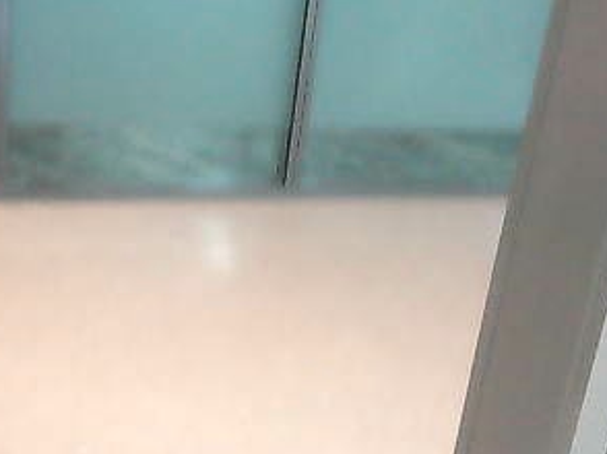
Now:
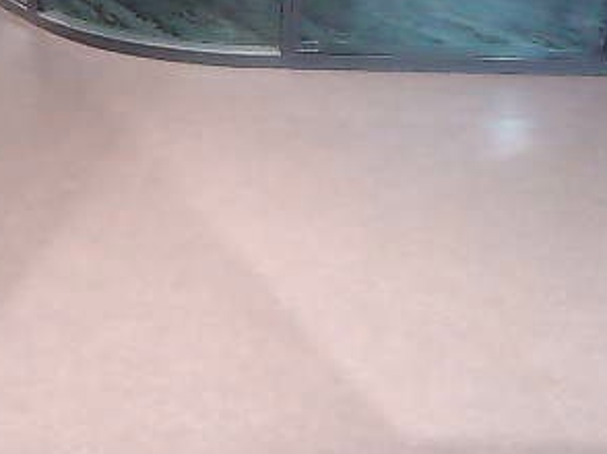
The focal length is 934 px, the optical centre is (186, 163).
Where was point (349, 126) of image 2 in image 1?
[57, 259]
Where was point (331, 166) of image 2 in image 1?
[39, 301]
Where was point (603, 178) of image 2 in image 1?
[279, 296]
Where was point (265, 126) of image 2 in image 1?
out of view
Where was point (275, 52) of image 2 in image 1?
out of view
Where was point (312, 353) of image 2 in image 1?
out of view
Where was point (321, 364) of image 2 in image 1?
out of view
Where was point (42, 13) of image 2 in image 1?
out of view
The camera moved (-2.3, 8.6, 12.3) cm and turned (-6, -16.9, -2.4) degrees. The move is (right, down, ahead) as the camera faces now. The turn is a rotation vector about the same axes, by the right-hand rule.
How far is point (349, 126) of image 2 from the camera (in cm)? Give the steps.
Match in image 1: (57, 259)
Lens distortion: small
Corrected for the turn = (57, 259) rotated by (6, 16.9, 2.4) degrees = (333, 161)
Shift in y = 161 − 126 = 35 px
Pixels from centre = 161 − 163 = -2 px
Depth = (focal length × move down − pixels from centre × move ahead) / shift = (934 × 8.6 − (-2) × 12.3) / 35 = (8032.4 − (-24.6)) / 35 = 8057 / 35 = 230.2 cm
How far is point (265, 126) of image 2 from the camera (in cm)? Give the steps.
Match in image 1: out of view, so can't triangulate
Depth by eye ≈ 231.3 cm
